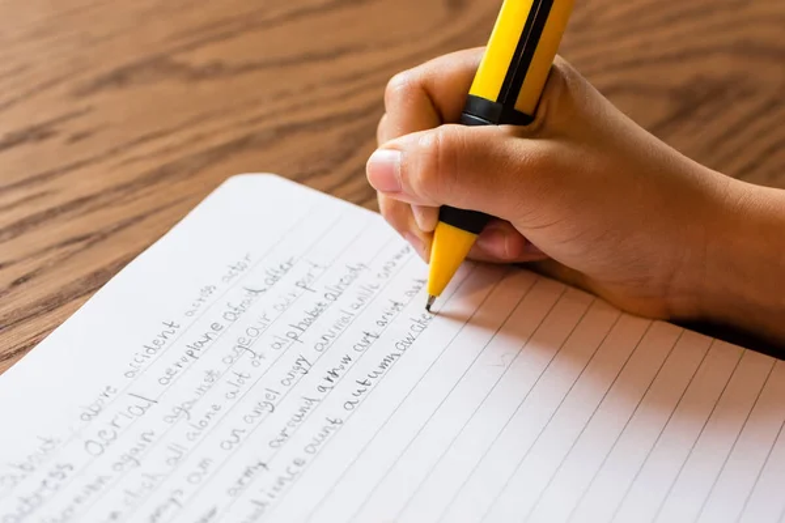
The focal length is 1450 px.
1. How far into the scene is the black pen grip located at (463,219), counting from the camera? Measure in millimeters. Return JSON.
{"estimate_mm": 353}
